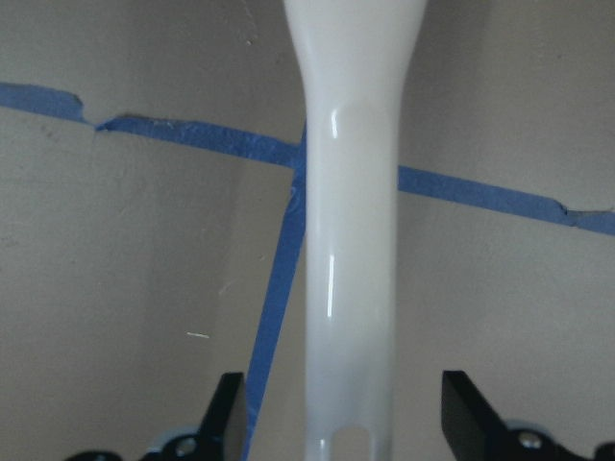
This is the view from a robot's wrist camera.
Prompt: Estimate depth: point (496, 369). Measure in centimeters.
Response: about 21.3 centimeters

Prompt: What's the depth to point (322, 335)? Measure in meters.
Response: about 0.119 meters

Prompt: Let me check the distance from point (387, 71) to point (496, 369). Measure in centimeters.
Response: about 16.5 centimeters

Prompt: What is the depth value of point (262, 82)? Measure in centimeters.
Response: about 15.7 centimeters

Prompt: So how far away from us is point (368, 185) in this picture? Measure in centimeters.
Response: about 11.2 centimeters

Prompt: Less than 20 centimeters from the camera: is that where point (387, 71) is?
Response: yes

